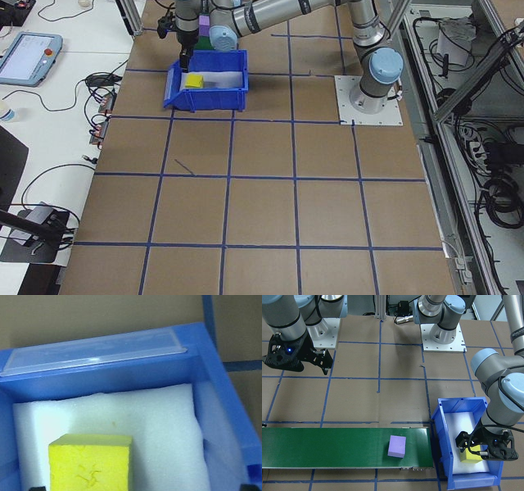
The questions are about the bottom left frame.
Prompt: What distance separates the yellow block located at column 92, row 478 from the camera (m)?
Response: 0.229

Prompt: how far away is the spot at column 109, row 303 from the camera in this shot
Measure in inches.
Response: 12.7

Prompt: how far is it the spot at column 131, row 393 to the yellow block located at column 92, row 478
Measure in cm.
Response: 9.1

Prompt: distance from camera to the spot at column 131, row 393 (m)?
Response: 0.289

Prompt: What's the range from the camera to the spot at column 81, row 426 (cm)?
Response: 28.9

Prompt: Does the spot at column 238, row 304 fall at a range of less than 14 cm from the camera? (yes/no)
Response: no

